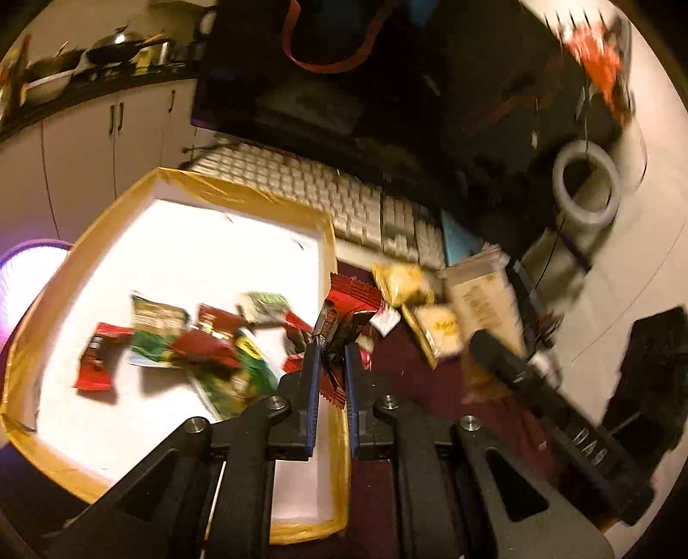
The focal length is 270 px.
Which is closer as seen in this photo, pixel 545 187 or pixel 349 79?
pixel 349 79

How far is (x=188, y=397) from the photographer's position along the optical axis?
15.2cm

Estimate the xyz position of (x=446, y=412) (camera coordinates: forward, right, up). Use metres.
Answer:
(0.228, 0.117, -0.133)

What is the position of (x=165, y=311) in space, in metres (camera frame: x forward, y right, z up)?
(0.160, -0.117, -0.021)

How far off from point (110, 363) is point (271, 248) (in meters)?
0.204

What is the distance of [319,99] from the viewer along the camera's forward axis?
0.327 m

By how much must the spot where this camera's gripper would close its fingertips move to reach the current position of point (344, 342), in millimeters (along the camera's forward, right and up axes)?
(-7, 6, 6)

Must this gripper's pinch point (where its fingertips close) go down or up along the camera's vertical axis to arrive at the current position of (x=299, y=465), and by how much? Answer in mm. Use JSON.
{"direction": "down", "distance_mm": 91}

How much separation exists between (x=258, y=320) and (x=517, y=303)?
42.8cm

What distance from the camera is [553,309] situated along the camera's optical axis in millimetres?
373

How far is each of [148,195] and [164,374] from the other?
0.704 feet

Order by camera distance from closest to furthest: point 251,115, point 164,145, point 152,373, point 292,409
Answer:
1. point 292,409
2. point 152,373
3. point 251,115
4. point 164,145

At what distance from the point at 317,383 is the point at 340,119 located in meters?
0.383

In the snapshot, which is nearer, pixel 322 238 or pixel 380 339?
pixel 380 339

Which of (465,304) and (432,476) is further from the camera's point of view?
(465,304)

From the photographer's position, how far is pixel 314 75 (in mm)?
297

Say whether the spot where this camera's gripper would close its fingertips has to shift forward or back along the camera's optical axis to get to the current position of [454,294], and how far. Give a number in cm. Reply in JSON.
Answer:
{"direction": "forward", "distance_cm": 3.0}

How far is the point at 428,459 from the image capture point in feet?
0.175

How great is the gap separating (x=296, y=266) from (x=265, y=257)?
0.035m

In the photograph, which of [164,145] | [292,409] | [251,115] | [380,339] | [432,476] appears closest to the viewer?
[432,476]

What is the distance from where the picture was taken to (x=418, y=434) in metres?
0.063

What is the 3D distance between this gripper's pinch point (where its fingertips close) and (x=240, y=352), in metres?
0.066

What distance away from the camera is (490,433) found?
0.193 ft

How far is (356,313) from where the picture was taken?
121mm

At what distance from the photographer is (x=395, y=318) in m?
0.281

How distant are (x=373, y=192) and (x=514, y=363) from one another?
358mm

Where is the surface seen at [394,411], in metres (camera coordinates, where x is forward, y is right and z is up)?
(0.074, 0.020, -0.040)
